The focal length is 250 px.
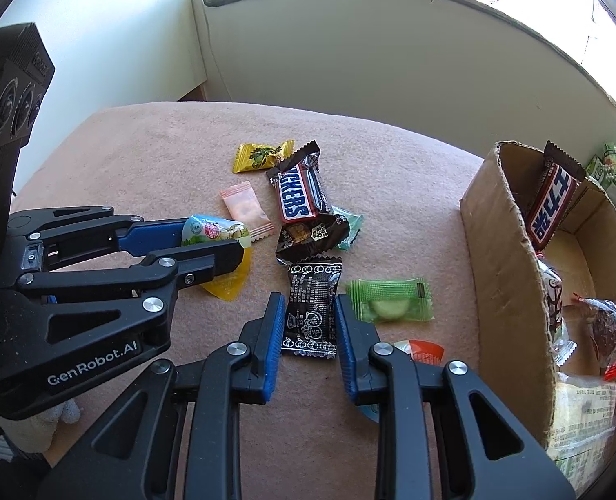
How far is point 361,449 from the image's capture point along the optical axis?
0.288 feet

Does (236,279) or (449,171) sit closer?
(236,279)

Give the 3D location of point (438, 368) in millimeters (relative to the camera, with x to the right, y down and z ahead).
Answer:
(45, 41, 71)

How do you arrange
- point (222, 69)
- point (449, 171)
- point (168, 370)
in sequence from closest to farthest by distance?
1. point (168, 370)
2. point (449, 171)
3. point (222, 69)

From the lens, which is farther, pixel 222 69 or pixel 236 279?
pixel 222 69

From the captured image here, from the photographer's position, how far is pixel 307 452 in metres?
0.088

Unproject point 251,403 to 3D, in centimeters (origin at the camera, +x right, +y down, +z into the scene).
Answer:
(-1.8, 4.9, 6.7)

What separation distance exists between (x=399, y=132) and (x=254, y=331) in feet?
0.672

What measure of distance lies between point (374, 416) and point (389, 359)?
0.135 feet

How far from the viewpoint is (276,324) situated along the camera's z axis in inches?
3.78

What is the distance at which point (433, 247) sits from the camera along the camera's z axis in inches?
5.61

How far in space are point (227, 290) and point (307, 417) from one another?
7.8cm

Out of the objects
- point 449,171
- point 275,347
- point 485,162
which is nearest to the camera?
point 275,347

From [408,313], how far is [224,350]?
0.090 m

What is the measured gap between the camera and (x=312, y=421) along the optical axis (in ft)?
0.317

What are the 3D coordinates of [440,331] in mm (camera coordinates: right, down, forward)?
(71, 45, 116)

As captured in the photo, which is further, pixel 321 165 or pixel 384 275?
pixel 321 165

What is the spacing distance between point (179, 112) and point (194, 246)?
0.762ft

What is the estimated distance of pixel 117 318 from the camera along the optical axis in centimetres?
6.1

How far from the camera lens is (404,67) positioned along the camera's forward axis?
42.1 cm

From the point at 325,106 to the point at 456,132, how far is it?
1.145ft

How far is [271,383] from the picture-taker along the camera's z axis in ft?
0.244

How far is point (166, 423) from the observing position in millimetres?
49
